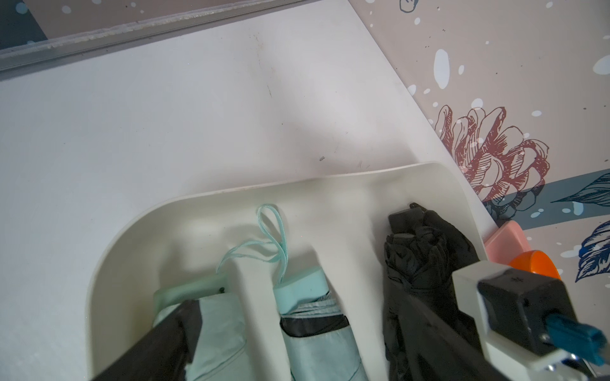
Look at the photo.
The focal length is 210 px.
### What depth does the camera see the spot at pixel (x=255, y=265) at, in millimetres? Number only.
209

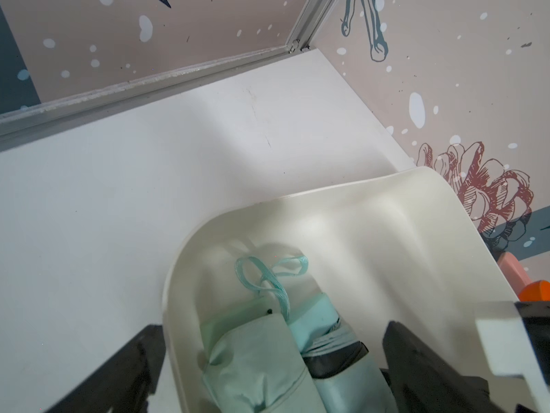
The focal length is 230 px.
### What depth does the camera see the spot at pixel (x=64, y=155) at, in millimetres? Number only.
180

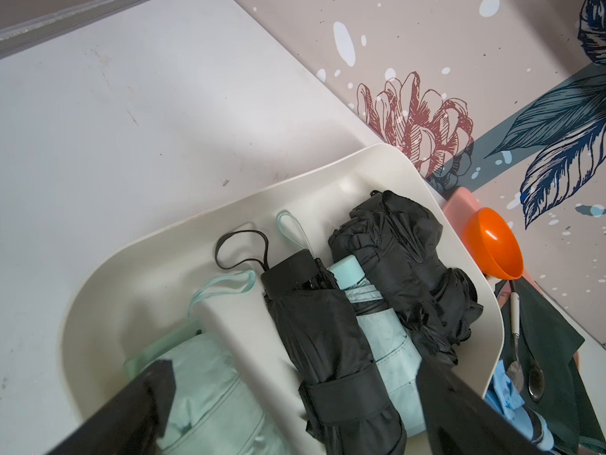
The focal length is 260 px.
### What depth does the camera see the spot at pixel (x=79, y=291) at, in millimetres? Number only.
126

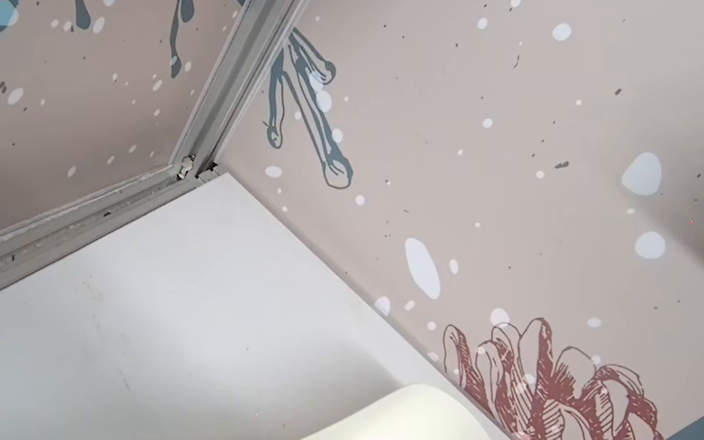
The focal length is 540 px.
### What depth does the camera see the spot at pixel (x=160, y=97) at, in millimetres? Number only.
505

